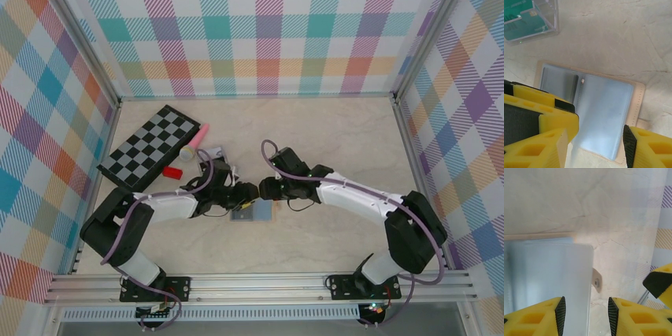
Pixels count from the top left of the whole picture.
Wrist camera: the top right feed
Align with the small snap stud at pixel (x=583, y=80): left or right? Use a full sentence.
To bring the tool in line with the small snap stud at pixel (x=583, y=80), nudge it left.
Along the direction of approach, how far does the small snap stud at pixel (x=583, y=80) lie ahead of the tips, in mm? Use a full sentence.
Moving straight along its axis, the tool tip reaches the level of the small snap stud at pixel (x=583, y=80) after 104 millimeters.
